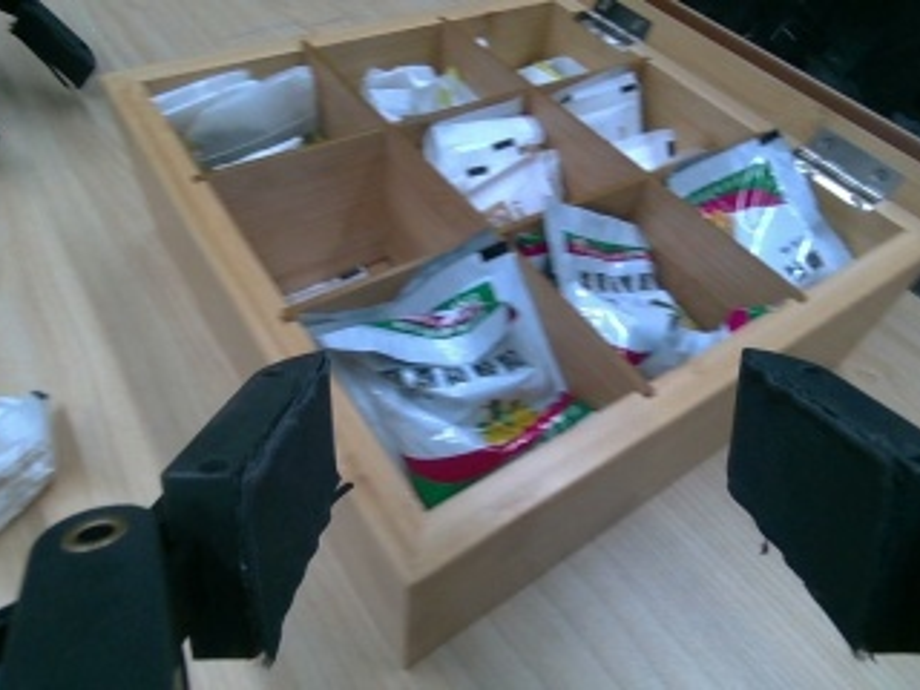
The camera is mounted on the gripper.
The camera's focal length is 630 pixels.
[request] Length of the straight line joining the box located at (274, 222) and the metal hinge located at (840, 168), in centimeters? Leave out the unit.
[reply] 22.3
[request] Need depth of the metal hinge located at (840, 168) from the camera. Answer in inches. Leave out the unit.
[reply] 9.8
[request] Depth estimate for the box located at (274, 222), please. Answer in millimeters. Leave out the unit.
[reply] 231
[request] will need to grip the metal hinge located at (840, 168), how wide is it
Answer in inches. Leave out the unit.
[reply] 0.8
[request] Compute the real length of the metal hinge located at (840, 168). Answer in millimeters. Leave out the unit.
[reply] 37
